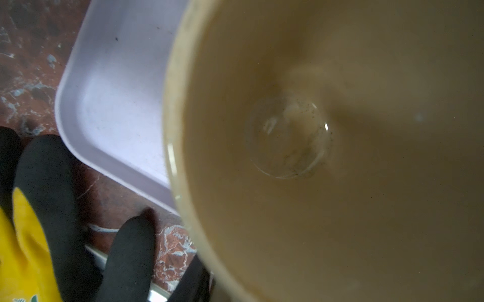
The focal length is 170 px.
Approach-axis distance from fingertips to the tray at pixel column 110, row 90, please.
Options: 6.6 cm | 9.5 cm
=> 6.6 cm
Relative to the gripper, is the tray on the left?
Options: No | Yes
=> Yes
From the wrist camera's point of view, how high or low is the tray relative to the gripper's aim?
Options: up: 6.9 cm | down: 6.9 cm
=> up: 6.9 cm
